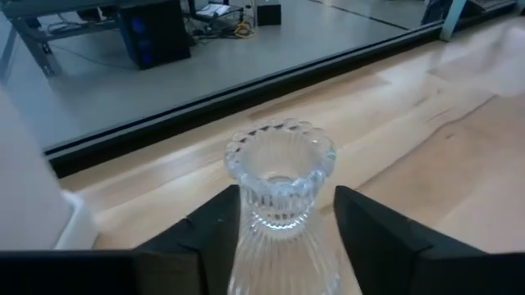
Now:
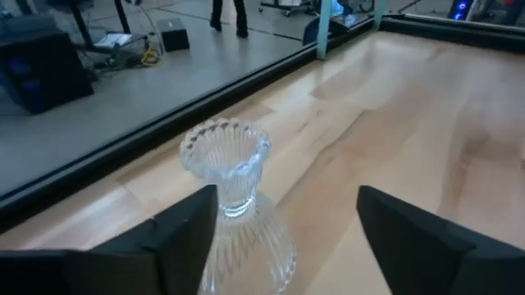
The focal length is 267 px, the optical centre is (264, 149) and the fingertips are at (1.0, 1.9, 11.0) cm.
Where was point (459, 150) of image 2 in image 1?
out of view
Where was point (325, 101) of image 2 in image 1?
[446, 81]
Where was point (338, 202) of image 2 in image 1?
[451, 180]
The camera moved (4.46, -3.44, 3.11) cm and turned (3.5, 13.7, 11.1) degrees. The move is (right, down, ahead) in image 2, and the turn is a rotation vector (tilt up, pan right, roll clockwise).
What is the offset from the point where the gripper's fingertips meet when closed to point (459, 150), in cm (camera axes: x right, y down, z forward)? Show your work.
Match in image 1: out of view, so can't triangulate
Depth by eye ≈ 27.2 cm
Right of the camera ≈ 20.2 cm
Down from the camera ≈ 0.0 cm
From the fingertips = (right, down, depth) − fingertips = (20.2, 0.0, 27.2) − (1.0, 1.9, 11.0) = (19.2, -1.9, 16.2) cm
Between the fingers? no
